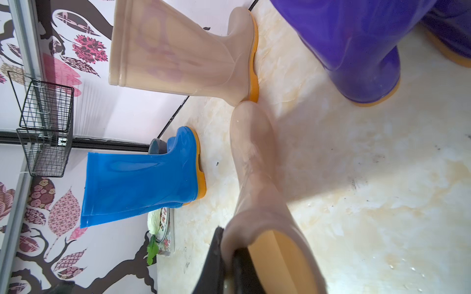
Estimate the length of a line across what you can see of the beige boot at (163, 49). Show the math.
Physical size ≈ 26.4 cm
Endpoints: (111, 45), (253, 58)
Size in the image = sqrt((253 - 111)^2 + (58 - 45)^2) = 143 px
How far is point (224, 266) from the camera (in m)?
0.070
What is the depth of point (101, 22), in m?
0.421
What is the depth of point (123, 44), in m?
0.218
